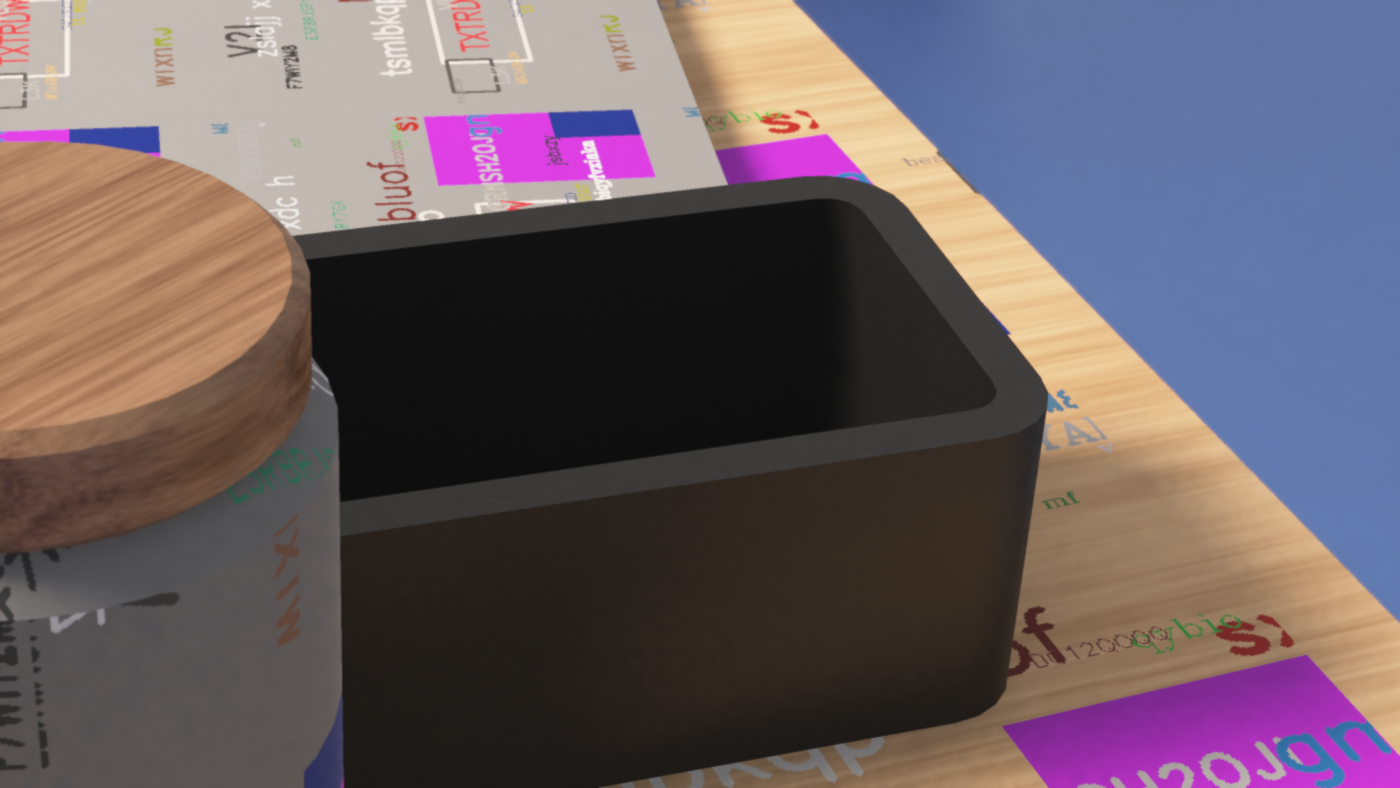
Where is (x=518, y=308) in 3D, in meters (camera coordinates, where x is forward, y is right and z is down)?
(0.478, -0.030, -0.014)

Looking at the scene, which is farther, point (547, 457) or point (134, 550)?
point (547, 457)

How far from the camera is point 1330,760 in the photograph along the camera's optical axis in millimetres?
455

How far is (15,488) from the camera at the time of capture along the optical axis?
286mm

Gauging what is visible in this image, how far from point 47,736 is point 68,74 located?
325 mm

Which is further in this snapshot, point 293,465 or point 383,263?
point 383,263

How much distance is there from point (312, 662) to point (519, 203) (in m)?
0.253

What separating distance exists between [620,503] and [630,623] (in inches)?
0.88

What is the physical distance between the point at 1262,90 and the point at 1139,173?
20.9cm

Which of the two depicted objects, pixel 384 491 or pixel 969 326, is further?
pixel 384 491

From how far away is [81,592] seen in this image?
29.4 centimetres

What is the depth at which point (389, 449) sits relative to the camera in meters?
0.485

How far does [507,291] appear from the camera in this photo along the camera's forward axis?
18.71 inches

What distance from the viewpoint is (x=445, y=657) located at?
0.416m

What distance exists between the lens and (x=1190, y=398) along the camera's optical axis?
2090mm

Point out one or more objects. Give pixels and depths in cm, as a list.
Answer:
- bin (677, 550): 41.9 cm

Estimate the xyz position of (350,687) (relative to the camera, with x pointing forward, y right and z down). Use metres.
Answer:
(0.413, -0.050, 0.042)

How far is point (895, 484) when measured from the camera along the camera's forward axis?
0.426m
